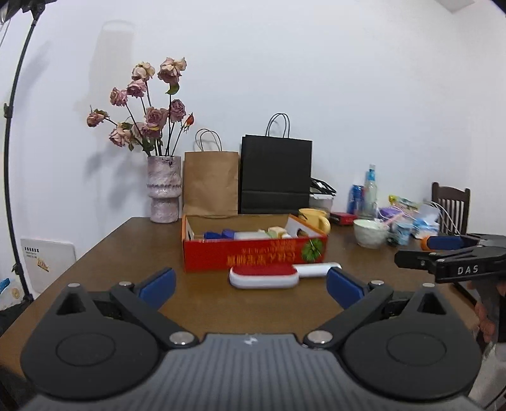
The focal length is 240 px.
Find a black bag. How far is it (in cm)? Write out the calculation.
Position in the image: (274, 168)
Edges: (240, 162), (310, 165)
Apparent size = √((310 − 240)² + (165 − 162)²) = 70 px
Physical size ≈ 25.8 cm
Distance from the camera = focal length × physical size ÷ apparent size = 240 × 25.8 ÷ 70 = 88.5 cm
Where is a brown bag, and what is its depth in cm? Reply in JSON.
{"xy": [209, 173], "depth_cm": 84.8}
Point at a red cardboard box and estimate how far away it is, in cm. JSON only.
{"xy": [202, 254], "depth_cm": 45.7}
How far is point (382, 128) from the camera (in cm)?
96.9
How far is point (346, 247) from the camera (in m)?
0.663
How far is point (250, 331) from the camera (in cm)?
29.8
